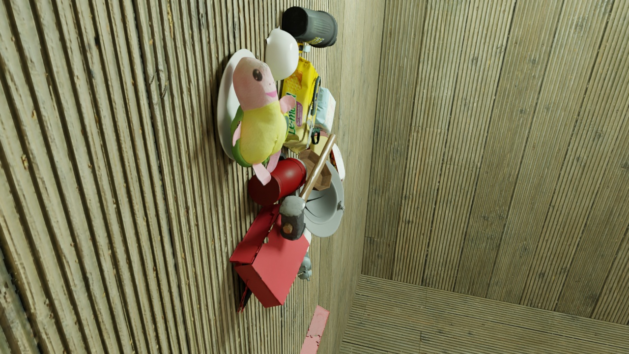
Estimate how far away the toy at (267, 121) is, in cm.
82.8
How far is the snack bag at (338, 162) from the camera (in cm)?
145.6
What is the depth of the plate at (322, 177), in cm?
126.5
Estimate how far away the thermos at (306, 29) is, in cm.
113.5
